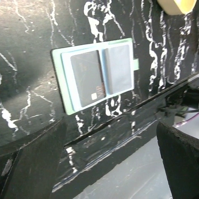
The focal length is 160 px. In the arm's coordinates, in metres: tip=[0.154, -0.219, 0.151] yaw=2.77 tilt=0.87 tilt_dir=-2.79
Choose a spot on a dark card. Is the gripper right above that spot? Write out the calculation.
Dark card: at (87, 76)
Where the gripper would land: (52, 90)
Error right in the picture ≈ 0.055 m
Error up in the picture ≈ 0.017 m
Picture right, in the arm's axes = (cos(yaw), sin(yaw)) = (cos(2.77), sin(2.77)) = (-0.932, 0.363)
Picture up, in the arm's axes = (-sin(yaw), cos(yaw)) = (-0.363, -0.932)
Move = error right × picture right + error up × picture up = 0.055 × (-0.932, 0.363) + 0.017 × (-0.363, -0.932) = (-0.057, 0.004) m
Goal = tip + move = (0.154, -0.219) + (-0.057, 0.004) = (0.097, -0.215) m
Length of the move = √((-0.057)² + 0.004²) = 0.057 m
Lined up (within 0.02 m)? 0.057 ≥ 0.02, so no
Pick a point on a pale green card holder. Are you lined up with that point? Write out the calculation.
Pale green card holder: at (96, 74)
Where the gripper would land: (52, 90)
Error right in the picture ≈ 0.073 m
Error up in the picture ≈ 0.018 m
Picture right, in the arm's axes = (cos(yaw), sin(yaw)) = (cos(2.77), sin(2.77)) = (-0.932, 0.363)
Picture up, in the arm's axes = (-sin(yaw), cos(yaw)) = (-0.363, -0.932)
Move = error right × picture right + error up × picture up = 0.073 × (-0.932, 0.363) + 0.018 × (-0.363, -0.932) = (-0.075, 0.010) m
Goal = tip + move = (0.154, -0.219) + (-0.075, 0.010) = (0.079, -0.209) m
Length of the move = √((-0.075)² + 0.010²) = 0.076 m
Lined up (within 0.02 m)? 0.076 ≥ 0.02, so no
